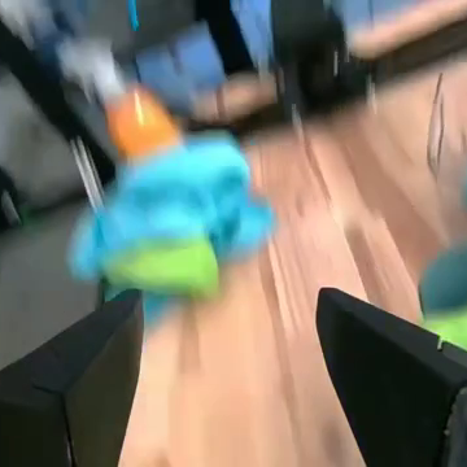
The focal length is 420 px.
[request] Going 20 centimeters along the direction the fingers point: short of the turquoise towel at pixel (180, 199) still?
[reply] Yes.
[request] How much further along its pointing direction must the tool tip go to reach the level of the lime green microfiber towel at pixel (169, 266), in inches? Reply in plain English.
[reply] Moving straight along its axis, the tool tip reaches the level of the lime green microfiber towel at pixel (169, 266) after 14 inches.
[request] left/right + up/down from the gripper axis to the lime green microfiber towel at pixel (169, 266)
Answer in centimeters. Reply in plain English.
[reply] Aligning the claw with the lime green microfiber towel at pixel (169, 266) in the gripper's own frame takes 4 centimeters to the left and 15 centimeters down.
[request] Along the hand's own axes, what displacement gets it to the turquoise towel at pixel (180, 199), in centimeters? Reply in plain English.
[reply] The hand-frame displacement from the fingertips to the turquoise towel at pixel (180, 199) is 3 centimeters to the left, 8 centimeters down and 38 centimeters forward.
